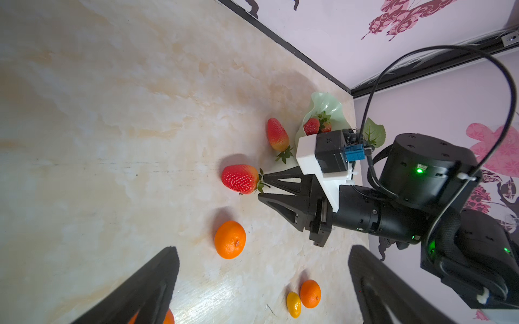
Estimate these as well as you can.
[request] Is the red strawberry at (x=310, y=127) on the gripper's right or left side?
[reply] right
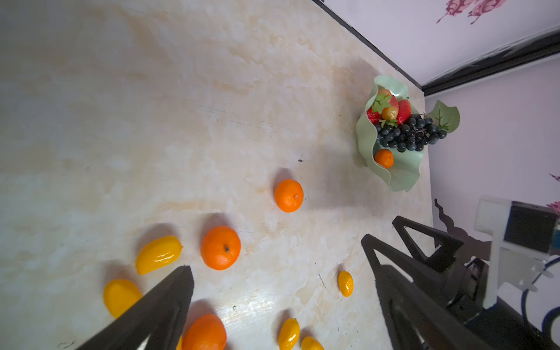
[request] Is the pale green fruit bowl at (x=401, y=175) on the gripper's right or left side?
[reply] right
